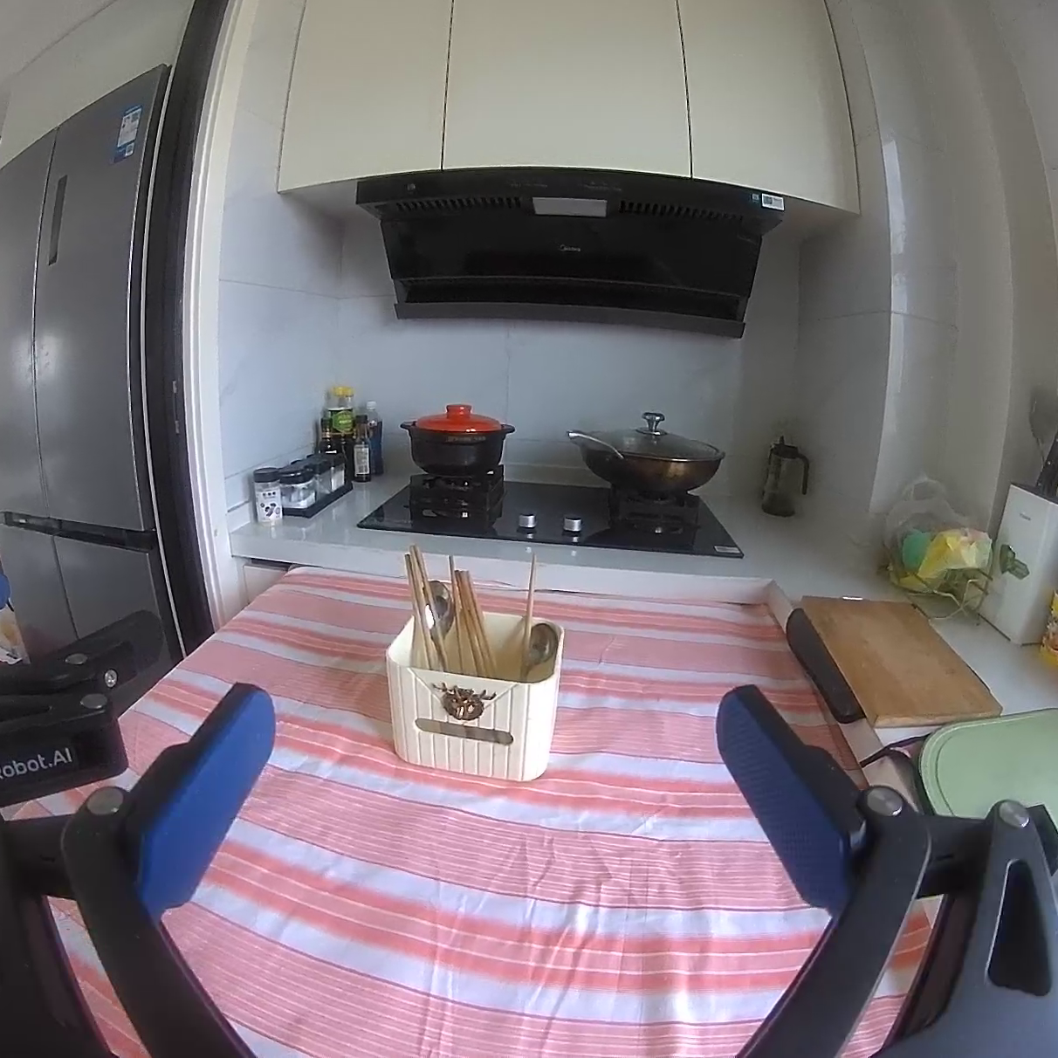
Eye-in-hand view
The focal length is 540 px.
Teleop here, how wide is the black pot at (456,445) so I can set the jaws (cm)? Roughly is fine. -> About 20 centimetres
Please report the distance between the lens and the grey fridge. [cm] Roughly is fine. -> About 86 centimetres
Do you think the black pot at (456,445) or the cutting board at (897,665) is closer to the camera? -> The cutting board
